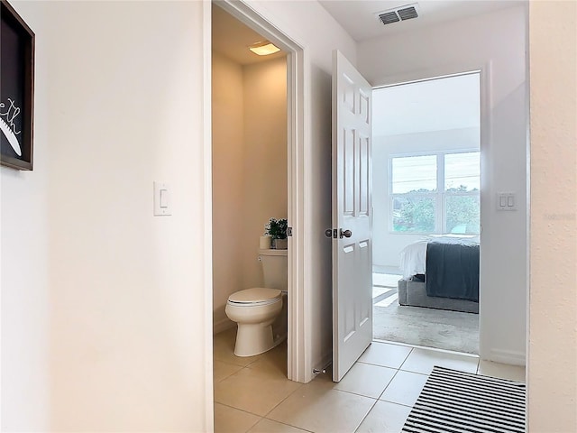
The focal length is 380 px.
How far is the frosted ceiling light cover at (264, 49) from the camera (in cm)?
316.0
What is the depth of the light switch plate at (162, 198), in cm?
136.4
